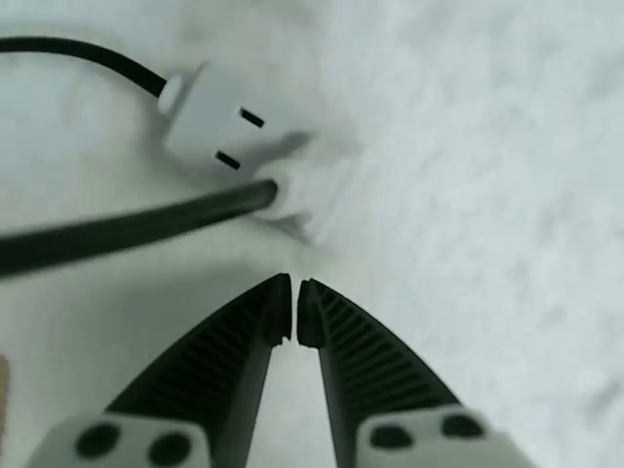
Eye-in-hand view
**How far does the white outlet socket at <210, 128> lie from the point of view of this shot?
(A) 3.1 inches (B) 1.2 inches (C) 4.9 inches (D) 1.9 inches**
C

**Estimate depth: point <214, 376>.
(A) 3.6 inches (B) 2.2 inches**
A

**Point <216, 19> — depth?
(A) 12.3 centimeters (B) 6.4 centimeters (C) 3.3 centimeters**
A

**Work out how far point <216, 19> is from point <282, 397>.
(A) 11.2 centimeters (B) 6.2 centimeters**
A

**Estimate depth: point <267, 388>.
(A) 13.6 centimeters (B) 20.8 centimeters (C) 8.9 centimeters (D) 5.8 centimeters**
A

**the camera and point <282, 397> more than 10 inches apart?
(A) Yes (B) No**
B

